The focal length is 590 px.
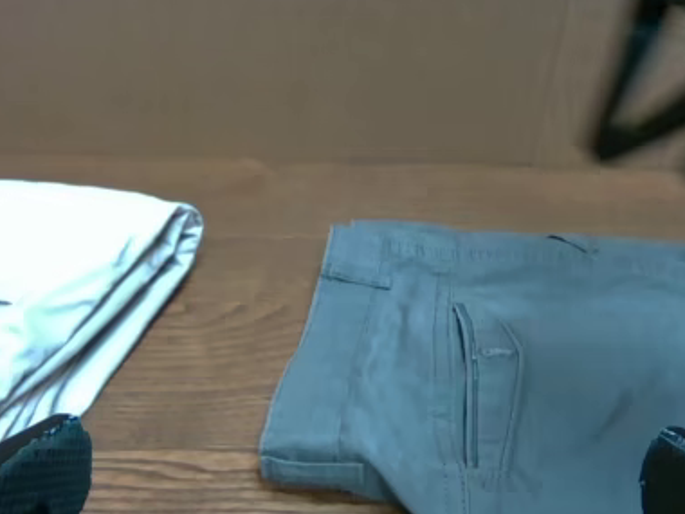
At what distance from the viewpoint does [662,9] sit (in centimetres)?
18.1

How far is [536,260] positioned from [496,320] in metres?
0.091

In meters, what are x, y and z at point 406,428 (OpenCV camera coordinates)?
(0.031, 0.082, 0.281)

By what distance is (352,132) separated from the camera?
1.950 ft

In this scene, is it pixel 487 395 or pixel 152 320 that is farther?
pixel 152 320

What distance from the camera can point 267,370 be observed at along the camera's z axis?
34.5 cm

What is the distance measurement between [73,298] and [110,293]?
0.022 meters

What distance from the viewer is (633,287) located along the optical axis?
0.403 metres

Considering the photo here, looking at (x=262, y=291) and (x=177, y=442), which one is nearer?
(x=177, y=442)

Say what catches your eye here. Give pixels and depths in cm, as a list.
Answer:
- shorts (606, 386): 31.5 cm
- slit back pocket (478, 403): 29.6 cm

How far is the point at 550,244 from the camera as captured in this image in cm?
44.6

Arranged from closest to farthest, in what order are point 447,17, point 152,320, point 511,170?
point 152,320
point 447,17
point 511,170

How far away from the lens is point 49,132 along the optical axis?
1.957 ft

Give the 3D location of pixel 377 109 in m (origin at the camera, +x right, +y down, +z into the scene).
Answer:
(0.036, -0.148, 0.580)

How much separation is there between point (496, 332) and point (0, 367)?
257 millimetres

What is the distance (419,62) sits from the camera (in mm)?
554

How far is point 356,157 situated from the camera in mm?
611

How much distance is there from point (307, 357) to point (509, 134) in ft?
1.224
